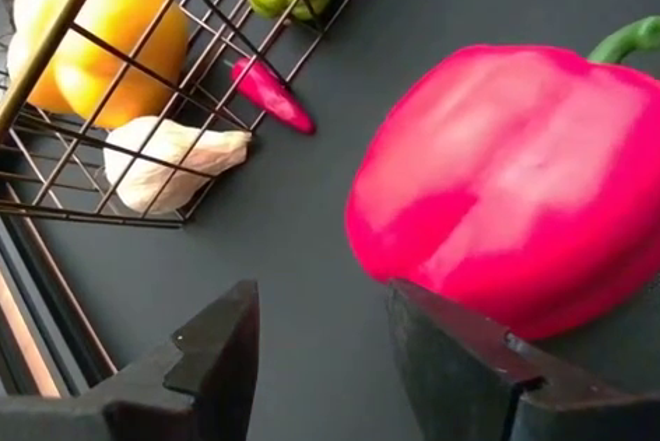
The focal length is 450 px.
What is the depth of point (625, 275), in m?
0.108
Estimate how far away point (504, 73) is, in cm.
10.5
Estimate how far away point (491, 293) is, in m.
0.108
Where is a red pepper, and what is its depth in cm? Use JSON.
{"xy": [533, 185], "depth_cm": 9.6}
